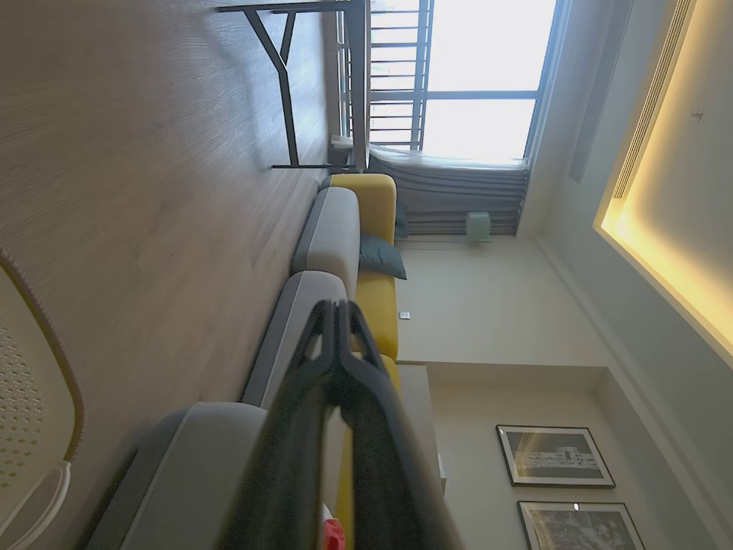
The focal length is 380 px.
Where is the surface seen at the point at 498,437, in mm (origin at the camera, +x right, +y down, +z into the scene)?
(852, 1059, 2504)

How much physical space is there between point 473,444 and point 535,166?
2544 millimetres

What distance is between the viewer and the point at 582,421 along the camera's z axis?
8.574 feet

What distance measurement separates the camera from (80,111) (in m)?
0.600

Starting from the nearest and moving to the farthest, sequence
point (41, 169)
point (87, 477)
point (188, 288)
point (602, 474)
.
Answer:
point (41, 169) → point (87, 477) → point (188, 288) → point (602, 474)

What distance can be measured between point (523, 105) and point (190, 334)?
3.622 metres

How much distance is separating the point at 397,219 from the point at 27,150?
3.360 metres

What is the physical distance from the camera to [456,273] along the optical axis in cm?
351.1

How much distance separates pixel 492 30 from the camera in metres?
3.153

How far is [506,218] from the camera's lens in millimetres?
3875

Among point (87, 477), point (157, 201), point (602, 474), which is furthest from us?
point (602, 474)

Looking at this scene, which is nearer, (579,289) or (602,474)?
(602,474)

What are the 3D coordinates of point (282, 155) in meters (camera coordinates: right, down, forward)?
(-0.437, -0.615, 1.875)

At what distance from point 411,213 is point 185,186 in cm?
308.2

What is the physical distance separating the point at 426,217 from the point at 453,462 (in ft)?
7.661

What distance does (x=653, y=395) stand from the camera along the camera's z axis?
2.399 metres

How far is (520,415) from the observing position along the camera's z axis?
2.642m

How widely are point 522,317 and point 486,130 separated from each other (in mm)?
1855

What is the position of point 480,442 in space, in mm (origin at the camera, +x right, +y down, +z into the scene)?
(726, 1077, 2460)

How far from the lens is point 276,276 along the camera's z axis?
5.953ft

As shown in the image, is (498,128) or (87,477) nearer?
(87,477)

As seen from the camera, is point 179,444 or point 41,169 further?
point 179,444

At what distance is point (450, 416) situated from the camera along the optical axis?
2.599 m
